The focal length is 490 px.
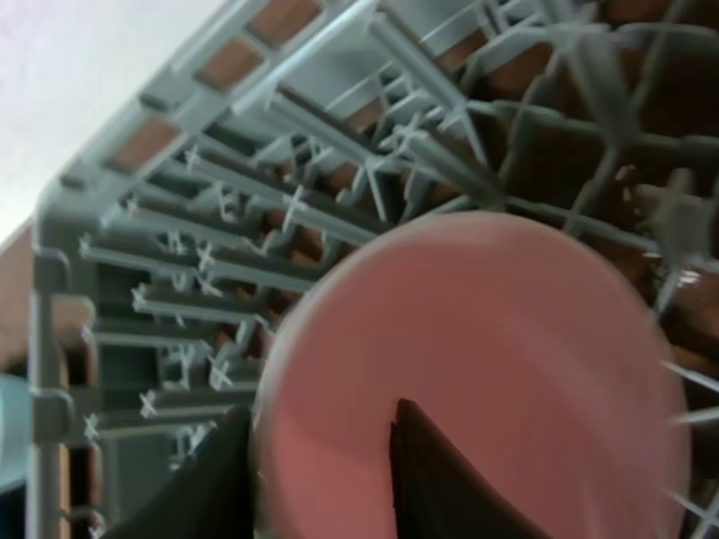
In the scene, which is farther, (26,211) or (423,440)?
(26,211)

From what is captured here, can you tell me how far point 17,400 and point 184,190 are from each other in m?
0.284

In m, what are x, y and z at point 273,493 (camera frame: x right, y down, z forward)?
(-0.014, 0.036, 0.077)

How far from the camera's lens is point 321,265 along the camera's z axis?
0.899 feet

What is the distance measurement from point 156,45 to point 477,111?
290 millimetres

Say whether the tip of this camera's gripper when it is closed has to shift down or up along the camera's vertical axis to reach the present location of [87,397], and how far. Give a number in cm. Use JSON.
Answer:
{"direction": "down", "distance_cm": 4.7}

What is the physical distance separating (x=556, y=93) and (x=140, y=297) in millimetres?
214

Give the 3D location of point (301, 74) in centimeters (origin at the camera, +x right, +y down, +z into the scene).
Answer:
(-3.1, -10.5, 25.9)

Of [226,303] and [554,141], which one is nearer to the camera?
[554,141]

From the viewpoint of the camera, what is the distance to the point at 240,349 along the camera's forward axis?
0.306m

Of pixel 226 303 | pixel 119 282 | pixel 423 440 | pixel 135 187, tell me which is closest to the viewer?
pixel 423 440

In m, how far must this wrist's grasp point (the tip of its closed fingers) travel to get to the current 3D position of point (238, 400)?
0.173

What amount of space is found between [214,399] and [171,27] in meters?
0.302

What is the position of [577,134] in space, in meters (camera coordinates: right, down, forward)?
(0.090, -0.057, 0.211)

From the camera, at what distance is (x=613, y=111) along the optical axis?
173 mm

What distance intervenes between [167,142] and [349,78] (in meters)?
0.118

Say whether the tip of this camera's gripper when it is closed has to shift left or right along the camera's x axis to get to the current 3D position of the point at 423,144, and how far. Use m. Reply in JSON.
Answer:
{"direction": "right", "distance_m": 0.030}

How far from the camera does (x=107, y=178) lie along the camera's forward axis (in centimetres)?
30.5

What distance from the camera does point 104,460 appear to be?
286mm

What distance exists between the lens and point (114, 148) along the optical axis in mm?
282

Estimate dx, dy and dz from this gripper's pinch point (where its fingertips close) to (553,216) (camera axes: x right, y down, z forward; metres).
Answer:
(0.088, -0.056, 0.113)

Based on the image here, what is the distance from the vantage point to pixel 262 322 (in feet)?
0.971

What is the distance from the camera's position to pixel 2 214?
1.788 feet

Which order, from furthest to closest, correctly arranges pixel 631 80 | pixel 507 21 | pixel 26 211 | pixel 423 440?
pixel 26 211 → pixel 507 21 → pixel 631 80 → pixel 423 440

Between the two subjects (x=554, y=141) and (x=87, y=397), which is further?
(x=87, y=397)

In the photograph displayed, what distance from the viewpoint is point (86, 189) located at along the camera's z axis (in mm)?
308

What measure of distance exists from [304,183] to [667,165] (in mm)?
179
